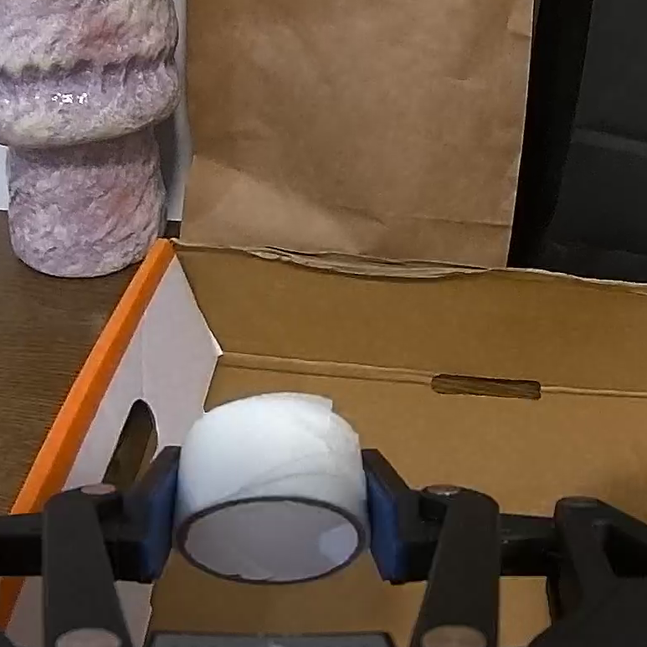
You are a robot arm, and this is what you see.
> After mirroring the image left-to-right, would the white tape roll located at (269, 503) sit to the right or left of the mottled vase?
Left.
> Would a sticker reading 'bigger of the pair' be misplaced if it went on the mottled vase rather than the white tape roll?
No.
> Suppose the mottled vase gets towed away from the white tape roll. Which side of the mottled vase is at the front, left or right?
Left.
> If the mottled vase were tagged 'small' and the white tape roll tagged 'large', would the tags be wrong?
Yes.
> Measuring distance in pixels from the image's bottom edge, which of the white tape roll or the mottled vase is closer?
The white tape roll.
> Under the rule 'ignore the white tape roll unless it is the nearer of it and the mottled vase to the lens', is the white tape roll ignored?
No.
